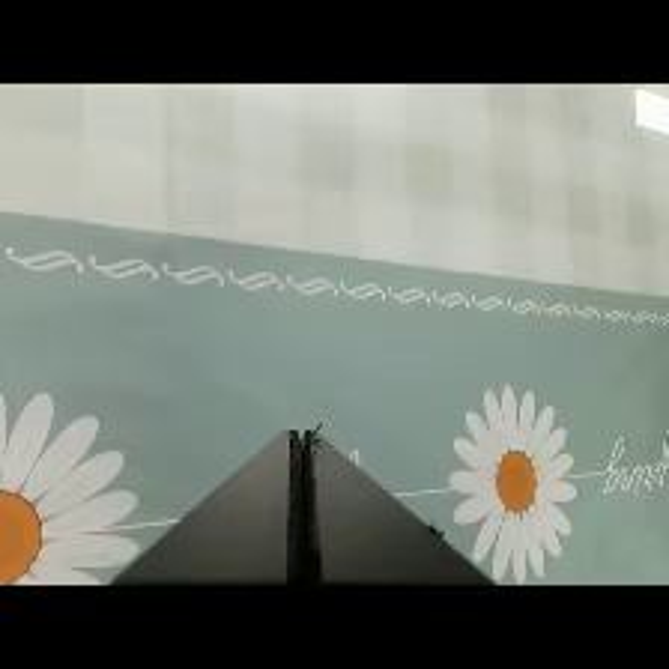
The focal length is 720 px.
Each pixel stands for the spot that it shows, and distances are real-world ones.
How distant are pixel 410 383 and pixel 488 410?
0.07 m

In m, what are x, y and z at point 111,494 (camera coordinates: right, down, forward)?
(-0.087, 0.065, 0.313)

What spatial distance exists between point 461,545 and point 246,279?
0.20 meters

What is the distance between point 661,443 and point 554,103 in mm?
271

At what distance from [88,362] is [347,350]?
14.3 centimetres

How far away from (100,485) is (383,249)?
0.676ft

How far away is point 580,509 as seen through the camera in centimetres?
49.0

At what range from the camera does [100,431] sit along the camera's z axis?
1.028 feet

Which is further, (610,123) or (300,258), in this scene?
(610,123)

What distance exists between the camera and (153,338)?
332mm

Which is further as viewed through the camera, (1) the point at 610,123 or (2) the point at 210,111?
(1) the point at 610,123

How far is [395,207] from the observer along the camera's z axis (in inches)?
16.71

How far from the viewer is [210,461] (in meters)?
0.34

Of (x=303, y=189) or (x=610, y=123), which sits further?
(x=610, y=123)

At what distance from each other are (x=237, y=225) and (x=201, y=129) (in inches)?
1.97

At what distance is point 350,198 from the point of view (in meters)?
0.41

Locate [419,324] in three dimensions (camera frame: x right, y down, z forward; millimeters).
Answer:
(64, -13, 426)

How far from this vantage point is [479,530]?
434 mm

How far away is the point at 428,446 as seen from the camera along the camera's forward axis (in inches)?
16.50

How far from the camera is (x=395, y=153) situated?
0.43 metres

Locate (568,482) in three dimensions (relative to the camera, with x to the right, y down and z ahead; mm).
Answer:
(174, 93, 487)
